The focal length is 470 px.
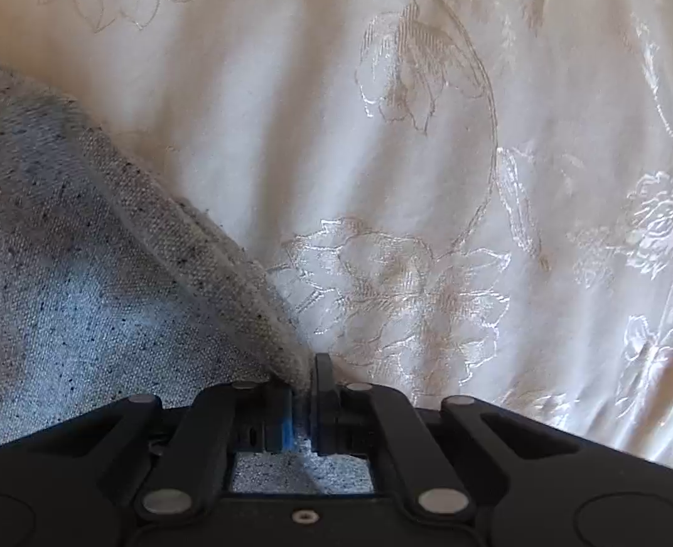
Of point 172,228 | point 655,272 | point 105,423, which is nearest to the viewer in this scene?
point 105,423

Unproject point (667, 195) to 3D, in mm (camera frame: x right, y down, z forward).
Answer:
(192, -43, 218)

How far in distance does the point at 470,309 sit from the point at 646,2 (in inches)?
9.04

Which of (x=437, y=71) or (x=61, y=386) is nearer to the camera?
(x=61, y=386)

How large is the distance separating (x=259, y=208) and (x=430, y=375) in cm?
9.7

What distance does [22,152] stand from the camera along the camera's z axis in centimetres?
12.0

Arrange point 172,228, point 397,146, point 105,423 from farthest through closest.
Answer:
point 397,146 → point 172,228 → point 105,423

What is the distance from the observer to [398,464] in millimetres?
71

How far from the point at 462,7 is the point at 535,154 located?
2.85 inches

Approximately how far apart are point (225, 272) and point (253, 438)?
4.6 centimetres

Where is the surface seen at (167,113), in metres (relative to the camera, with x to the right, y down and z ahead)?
(-0.059, -0.057, 0.151)

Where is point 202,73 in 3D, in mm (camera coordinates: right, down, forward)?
(-48, -72, 152)

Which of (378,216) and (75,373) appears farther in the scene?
(378,216)

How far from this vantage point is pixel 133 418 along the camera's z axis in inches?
3.20

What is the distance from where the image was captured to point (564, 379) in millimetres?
210

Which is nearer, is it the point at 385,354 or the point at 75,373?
the point at 75,373

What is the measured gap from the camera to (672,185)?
0.219 m

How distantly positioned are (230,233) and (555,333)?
0.154m

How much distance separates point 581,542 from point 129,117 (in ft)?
0.562

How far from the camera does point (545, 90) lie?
0.188 meters

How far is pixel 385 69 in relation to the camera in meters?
0.169

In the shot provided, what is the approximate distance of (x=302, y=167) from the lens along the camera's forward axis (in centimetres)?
16.6

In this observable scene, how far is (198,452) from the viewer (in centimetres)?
7.1
